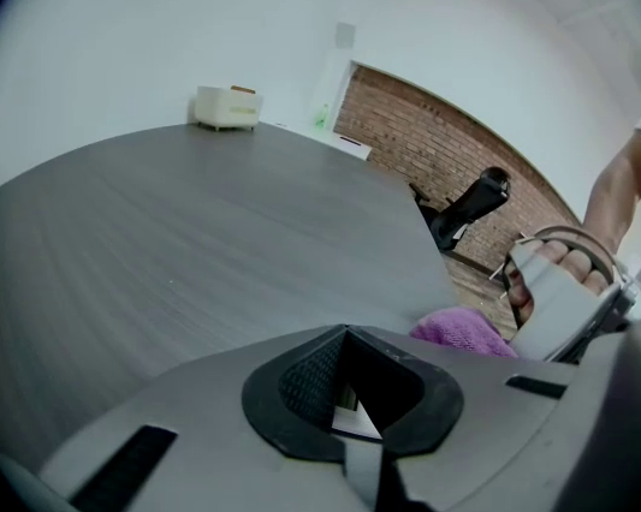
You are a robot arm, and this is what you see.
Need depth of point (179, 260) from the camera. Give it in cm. Roughly 13.7 cm from the viewpoint.
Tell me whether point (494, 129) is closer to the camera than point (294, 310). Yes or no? No
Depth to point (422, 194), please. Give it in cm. Maybe 127.1 cm.
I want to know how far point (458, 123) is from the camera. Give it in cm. 116.5 cm or so.
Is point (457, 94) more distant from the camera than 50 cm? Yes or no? Yes
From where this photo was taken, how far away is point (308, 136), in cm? 80.9 cm, roughly.
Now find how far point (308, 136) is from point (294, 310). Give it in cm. Roughly 93.3 cm in a straight line.
